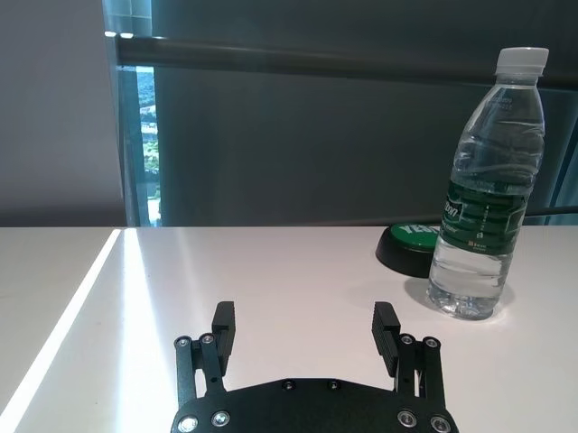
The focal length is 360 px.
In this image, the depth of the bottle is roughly 26.1 cm.
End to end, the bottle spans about 21.7 cm.
